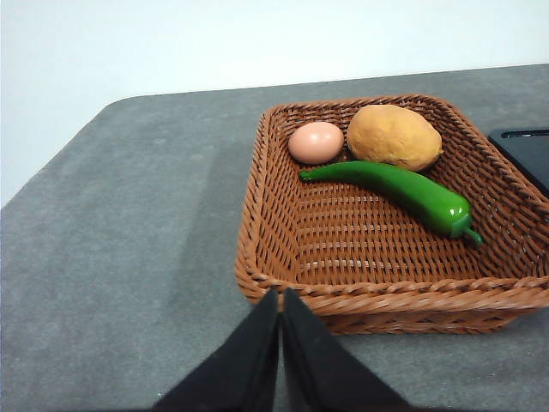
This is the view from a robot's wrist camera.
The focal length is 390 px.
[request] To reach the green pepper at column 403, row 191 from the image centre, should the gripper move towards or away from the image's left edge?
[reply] Away from
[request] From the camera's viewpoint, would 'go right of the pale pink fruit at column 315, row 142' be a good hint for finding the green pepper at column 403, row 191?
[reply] Yes
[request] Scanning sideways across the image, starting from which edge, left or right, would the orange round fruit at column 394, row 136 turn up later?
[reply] Left
